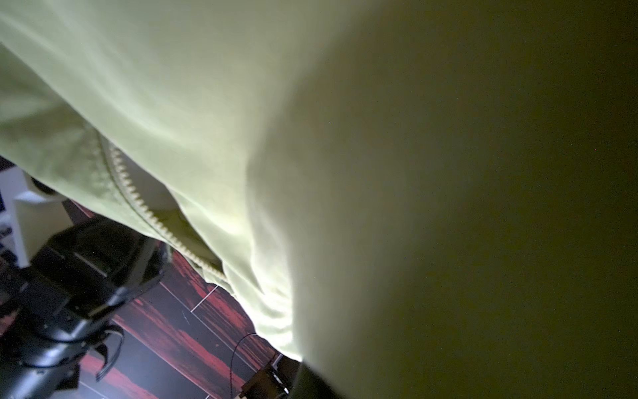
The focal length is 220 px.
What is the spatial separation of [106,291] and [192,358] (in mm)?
651

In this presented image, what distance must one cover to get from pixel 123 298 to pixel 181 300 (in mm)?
548

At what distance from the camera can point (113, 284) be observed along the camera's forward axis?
17.0 cm

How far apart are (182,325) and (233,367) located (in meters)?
0.229

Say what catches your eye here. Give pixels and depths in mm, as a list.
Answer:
- zipper (138, 203): 110 mm

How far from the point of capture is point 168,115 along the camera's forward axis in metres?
0.057

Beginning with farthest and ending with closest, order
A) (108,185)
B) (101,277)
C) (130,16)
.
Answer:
(101,277) → (108,185) → (130,16)

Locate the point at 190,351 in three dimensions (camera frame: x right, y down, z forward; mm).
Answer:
(-395, 421, 648)

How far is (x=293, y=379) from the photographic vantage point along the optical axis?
6.0cm

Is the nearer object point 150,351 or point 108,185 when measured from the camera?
point 108,185

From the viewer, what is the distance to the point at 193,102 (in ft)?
0.168

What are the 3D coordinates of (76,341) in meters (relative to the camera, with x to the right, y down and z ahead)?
(-0.191, 0.103, 0.170)

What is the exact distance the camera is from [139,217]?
0.121m

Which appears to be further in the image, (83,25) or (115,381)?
(115,381)

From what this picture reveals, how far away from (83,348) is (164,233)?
0.161 m

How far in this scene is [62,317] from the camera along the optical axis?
0.501 feet

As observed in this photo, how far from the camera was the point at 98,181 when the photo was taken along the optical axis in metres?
0.108

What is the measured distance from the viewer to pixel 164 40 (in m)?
0.046
